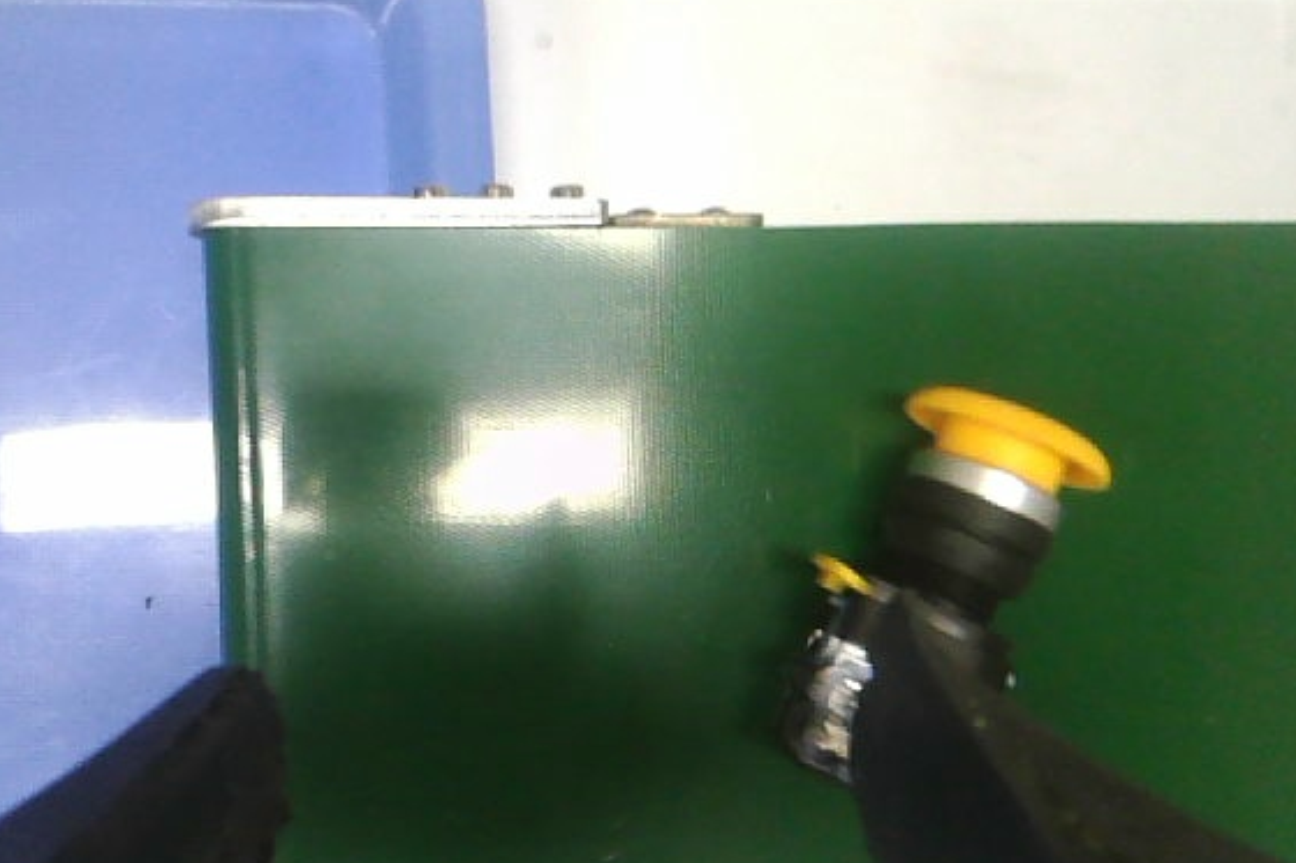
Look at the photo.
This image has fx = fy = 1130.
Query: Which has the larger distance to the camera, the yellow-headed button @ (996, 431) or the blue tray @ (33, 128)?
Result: blue tray
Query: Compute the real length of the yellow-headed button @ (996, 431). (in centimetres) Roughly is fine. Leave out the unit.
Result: 4
